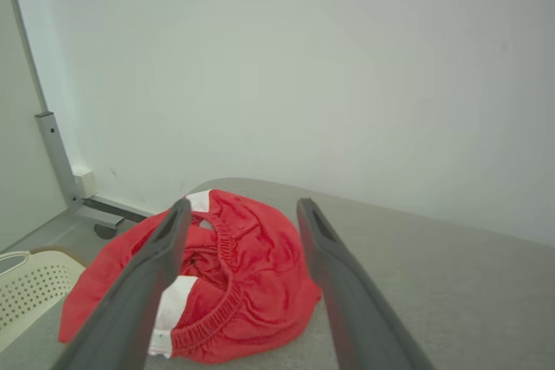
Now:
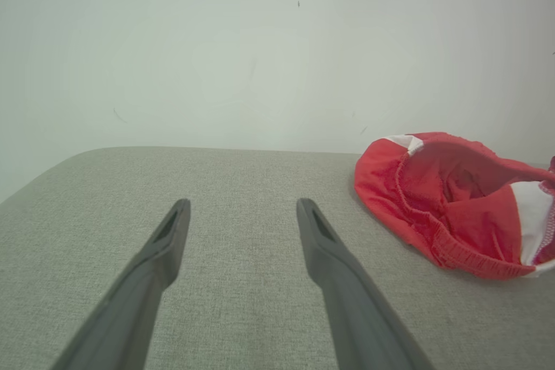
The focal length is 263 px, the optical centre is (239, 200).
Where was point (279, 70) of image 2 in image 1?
[460, 130]
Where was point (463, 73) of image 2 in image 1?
out of view
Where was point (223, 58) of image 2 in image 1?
[391, 107]
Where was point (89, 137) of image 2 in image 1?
[220, 162]
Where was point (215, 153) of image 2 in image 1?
[374, 223]
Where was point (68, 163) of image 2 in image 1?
hidden
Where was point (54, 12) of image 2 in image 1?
[222, 40]
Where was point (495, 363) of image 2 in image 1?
out of view
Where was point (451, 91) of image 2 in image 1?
out of view
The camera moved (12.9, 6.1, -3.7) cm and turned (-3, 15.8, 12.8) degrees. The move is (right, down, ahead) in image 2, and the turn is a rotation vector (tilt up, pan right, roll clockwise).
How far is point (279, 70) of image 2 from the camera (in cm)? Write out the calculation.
Match in image 1: (460, 130)
Lens distortion: too large to triangulate
Estimated depth ≈ 55.7 cm
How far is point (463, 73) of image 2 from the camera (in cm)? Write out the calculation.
Match in image 1: out of view, so can't triangulate
Estimated depth ≈ 54.3 cm
